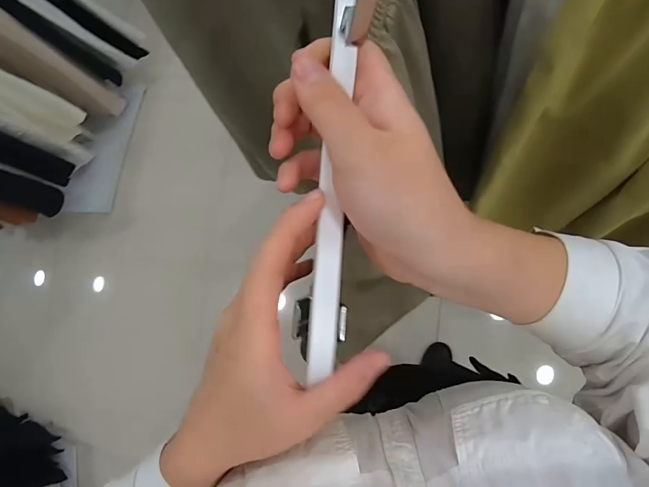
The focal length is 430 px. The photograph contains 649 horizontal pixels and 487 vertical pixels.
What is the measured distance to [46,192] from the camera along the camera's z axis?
49.28 inches

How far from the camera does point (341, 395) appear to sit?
7.61 inches

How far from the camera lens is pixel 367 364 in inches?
7.56

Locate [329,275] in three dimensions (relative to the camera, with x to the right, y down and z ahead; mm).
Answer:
(2, 14, 191)

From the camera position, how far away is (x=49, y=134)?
3.971 feet

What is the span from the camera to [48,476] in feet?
4.483

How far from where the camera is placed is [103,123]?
5.244 ft

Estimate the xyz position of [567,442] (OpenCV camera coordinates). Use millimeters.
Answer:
(130, 100, 184)

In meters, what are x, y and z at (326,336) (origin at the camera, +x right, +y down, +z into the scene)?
(0.001, 0.042, 0.192)

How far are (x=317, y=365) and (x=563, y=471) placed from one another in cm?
13.8

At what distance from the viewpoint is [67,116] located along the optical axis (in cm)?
132.0

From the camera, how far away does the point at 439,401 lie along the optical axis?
0.818ft

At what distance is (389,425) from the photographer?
25.5 cm
